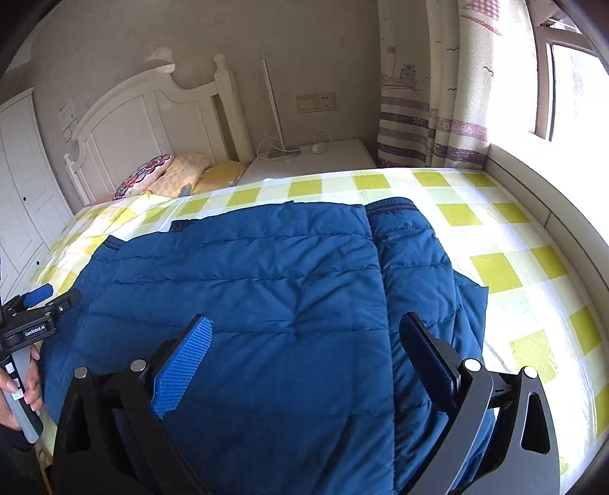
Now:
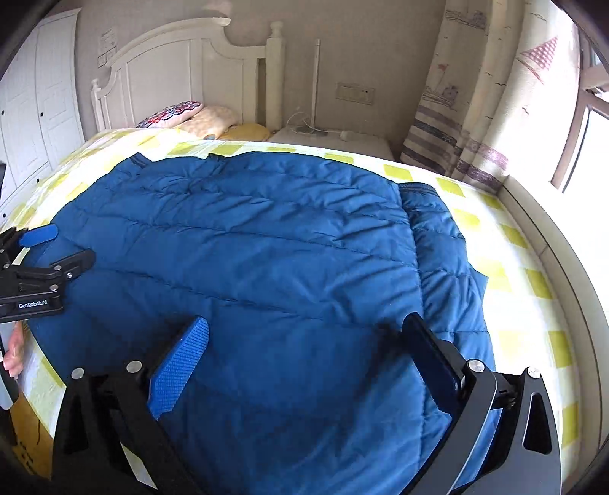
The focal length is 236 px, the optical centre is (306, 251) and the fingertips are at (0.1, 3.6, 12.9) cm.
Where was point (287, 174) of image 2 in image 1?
[238, 241]
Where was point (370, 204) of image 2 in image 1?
[330, 254]
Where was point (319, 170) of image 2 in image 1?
[271, 223]
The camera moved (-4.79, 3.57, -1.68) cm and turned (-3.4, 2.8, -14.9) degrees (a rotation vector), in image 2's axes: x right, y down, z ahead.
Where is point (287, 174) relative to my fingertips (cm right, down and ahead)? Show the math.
Same point in image 1: (238, 241)
Lens distortion: small
Corrected for the turn = (238, 241) rotated by (3.4, -2.8, 14.9) degrees = (232, 208)
Parallax in x = 232 - 287 = -55 px
Pixels from centre = 232 - 306 = -74 px
Depth = (focal length * move right - pixels from centre * move ahead) / parallax = (236 * (-4.79) - (-74) * (-1.68)) / (-55) = (-1130.44 - 124.32) / (-55) = -1254.76 / (-55) = 22.8 cm
Right of the camera ~ -1.9 cm
Down from the camera ~ -7.7 cm
From the fingertips = (right, down, depth) - fingertips = (-1.9, -7.7, 22.8) - (0.1, 3.6, 12.9) = (-2.0, -11.3, 9.9) cm
Between the fingers? no
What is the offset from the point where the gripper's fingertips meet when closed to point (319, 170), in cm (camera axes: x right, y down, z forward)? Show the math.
Same point in image 1: (271, 223)
Lens distortion: small
Corrected for the turn = (271, 223) rotated by (3.4, -2.8, 14.9) degrees = (269, 199)
Parallax in x = 269 - 319 = -50 px
Pixels from centre = 269 - 306 = -37 px
Depth = (focal length * move right - pixels from centre * move ahead) / parallax = (236 * (-4.79) - (-37) * (-1.68)) / (-50) = (-1130.44 - 62.16) / (-50) = -1192.6 / (-50) = 23.9 cm
Right of the camera ~ 1.4 cm
Down from the camera ~ -8.7 cm
From the fingertips = (right, down, depth) - fingertips = (1.4, -8.7, 23.9) - (0.1, 3.6, 12.9) = (1.3, -12.3, 11.0) cm
Between the fingers? no
